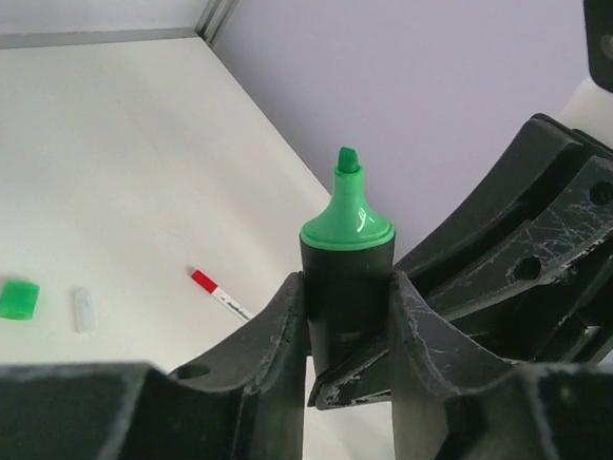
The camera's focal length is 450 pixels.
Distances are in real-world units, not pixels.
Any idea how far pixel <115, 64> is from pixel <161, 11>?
13.7 centimeters
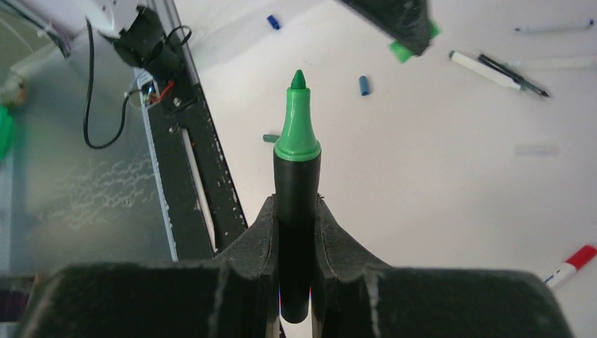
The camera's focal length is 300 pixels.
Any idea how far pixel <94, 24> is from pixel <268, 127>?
29.7 centimeters
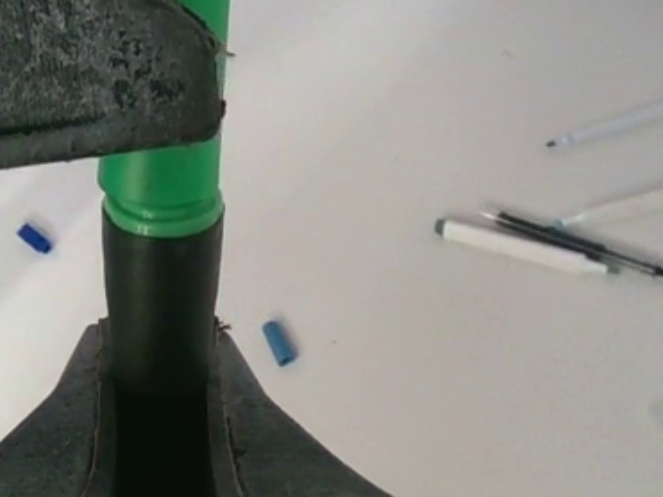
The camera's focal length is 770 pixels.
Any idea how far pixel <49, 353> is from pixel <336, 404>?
22.5 centimeters
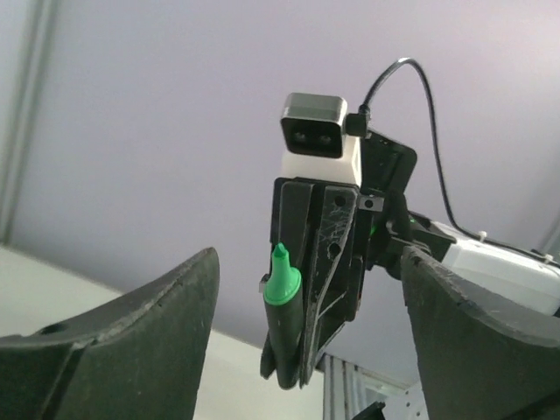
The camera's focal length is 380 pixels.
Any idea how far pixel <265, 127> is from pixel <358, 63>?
20.7 centimeters
